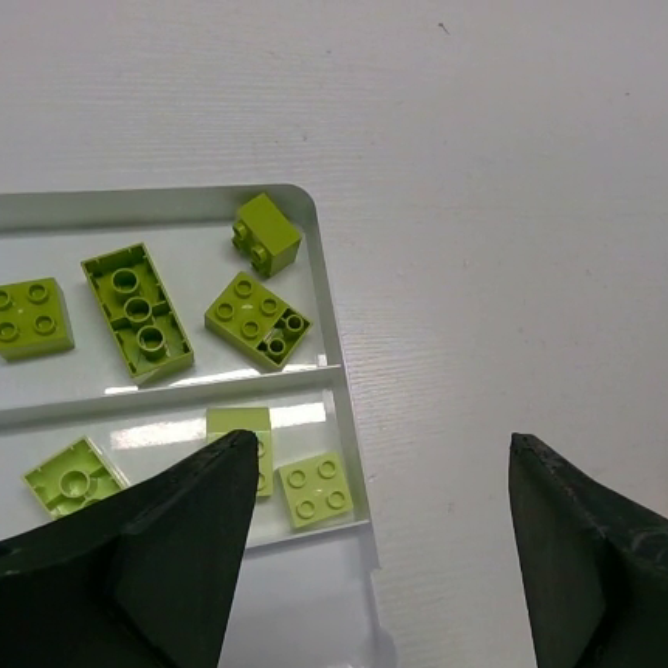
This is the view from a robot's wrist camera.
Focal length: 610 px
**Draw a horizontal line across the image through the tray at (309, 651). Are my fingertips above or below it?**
above

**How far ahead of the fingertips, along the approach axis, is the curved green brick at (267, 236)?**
~7.0 in

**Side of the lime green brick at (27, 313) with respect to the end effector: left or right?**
left

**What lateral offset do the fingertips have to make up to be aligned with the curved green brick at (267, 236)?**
left 2.6 in

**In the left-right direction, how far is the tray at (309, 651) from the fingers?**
left 1.7 in

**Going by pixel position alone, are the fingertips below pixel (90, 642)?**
no

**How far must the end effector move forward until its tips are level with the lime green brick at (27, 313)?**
~4.9 in

